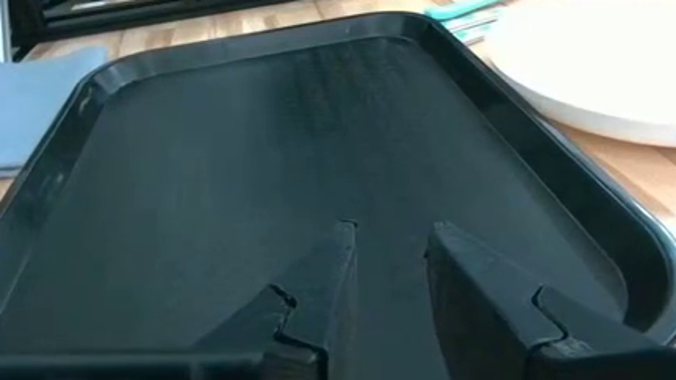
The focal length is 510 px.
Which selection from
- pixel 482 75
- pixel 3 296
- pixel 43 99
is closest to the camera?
pixel 3 296

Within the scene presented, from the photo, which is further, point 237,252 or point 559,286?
point 237,252

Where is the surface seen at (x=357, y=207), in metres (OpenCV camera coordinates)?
(0.012, 0.010, 0.320)

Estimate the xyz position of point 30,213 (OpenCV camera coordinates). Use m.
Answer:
(-0.204, 0.015, 0.344)

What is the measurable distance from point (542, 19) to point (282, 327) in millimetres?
495

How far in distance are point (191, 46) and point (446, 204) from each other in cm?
35.0

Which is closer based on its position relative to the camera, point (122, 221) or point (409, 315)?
point (409, 315)

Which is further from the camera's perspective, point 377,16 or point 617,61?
point 377,16

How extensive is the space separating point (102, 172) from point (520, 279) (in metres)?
0.375

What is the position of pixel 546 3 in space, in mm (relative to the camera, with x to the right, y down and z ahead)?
(207, -184, 487)

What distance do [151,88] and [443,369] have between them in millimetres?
412

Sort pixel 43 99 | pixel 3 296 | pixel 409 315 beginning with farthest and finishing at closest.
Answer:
pixel 43 99, pixel 3 296, pixel 409 315

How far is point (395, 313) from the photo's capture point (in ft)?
0.800

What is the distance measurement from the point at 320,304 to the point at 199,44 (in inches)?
20.11

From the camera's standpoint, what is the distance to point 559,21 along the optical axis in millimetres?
482

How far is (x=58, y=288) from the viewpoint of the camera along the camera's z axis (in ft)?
0.979

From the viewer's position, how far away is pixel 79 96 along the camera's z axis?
0.461m

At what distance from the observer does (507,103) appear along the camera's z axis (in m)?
0.359

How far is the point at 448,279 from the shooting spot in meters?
0.088

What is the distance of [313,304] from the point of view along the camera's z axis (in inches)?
2.79

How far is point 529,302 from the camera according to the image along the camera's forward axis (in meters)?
0.069

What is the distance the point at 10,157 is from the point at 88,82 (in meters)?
0.115

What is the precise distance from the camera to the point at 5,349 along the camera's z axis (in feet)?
0.883
